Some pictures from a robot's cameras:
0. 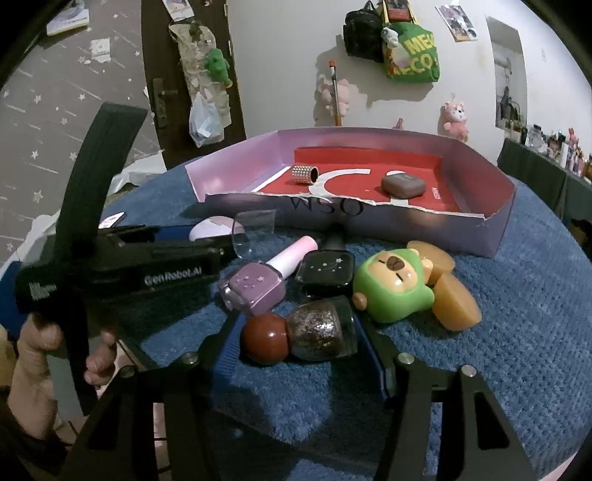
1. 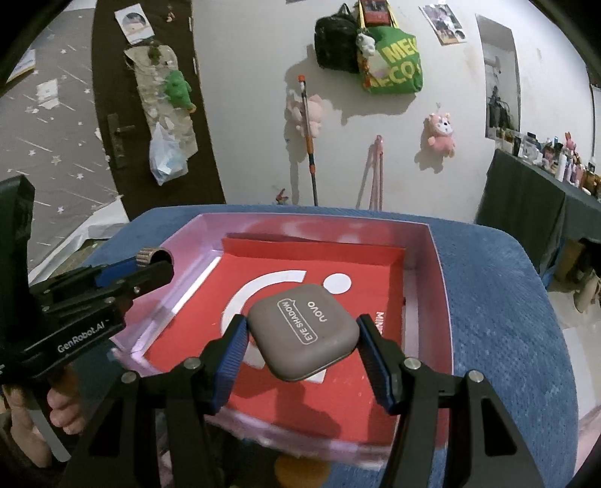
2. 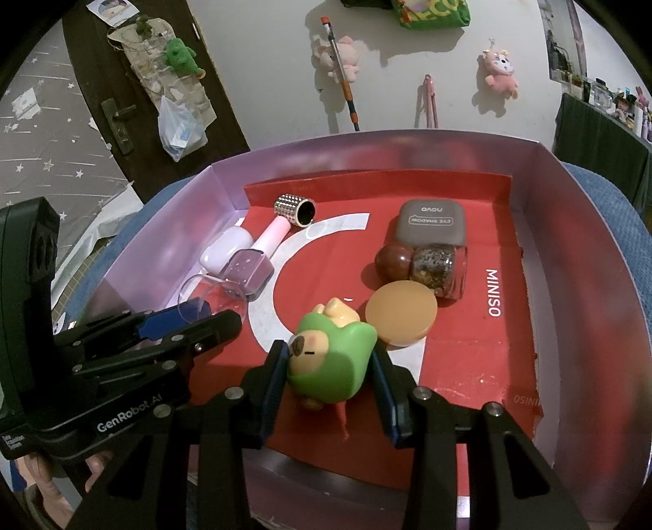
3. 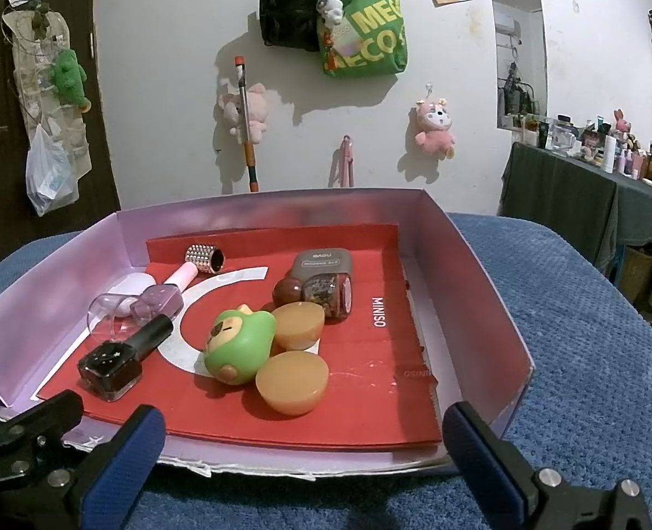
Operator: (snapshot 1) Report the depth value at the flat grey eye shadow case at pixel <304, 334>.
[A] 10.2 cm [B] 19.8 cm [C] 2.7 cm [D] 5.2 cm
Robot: [A] 10.2 cm
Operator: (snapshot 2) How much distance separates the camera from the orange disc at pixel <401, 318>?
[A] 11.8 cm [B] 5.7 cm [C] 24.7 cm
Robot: [A] 11.8 cm
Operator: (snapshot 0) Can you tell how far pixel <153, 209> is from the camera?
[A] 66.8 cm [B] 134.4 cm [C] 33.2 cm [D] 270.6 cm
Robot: [C] 33.2 cm
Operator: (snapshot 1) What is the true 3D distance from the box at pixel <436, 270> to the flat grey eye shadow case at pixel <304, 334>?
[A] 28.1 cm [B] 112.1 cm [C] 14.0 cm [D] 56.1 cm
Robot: [C] 14.0 cm
